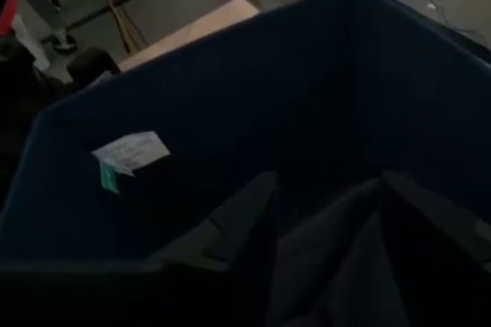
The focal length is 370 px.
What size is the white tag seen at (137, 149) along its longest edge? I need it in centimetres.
Roughly 4.6 centimetres at its longest.

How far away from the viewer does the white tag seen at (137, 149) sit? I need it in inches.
12.1 inches, roughly.

